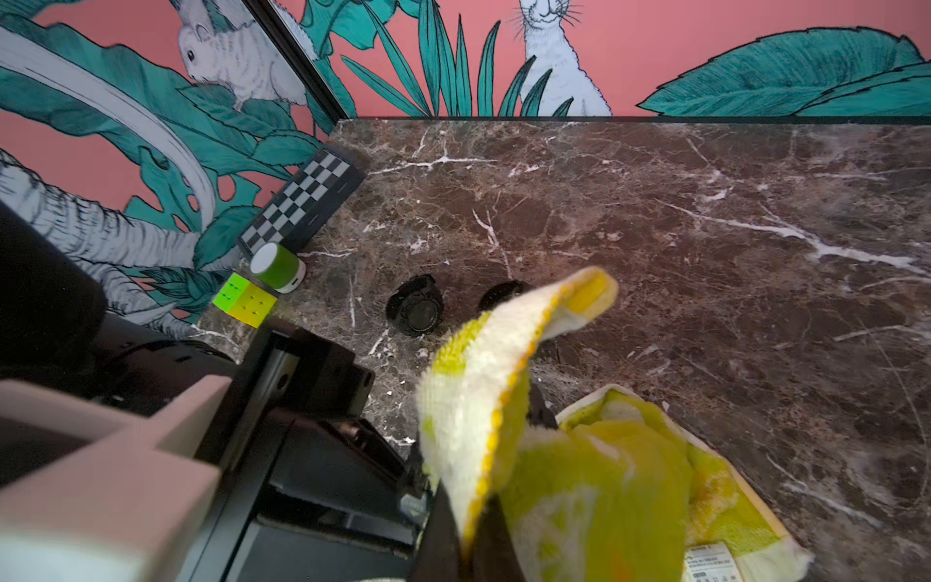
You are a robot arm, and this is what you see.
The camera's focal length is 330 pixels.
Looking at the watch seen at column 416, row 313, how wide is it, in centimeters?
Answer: The real-world width of the watch seen at column 416, row 313 is close to 7.2cm.
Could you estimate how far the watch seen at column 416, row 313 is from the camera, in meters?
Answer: From the viewpoint of this photo, the watch seen at column 416, row 313 is 0.383m away.
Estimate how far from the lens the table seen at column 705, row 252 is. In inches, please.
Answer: The table seen at column 705, row 252 sits 12.9in from the camera.
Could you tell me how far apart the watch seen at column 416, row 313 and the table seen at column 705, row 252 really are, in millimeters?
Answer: The distance from the watch seen at column 416, row 313 to the table seen at column 705, row 252 is 308mm.
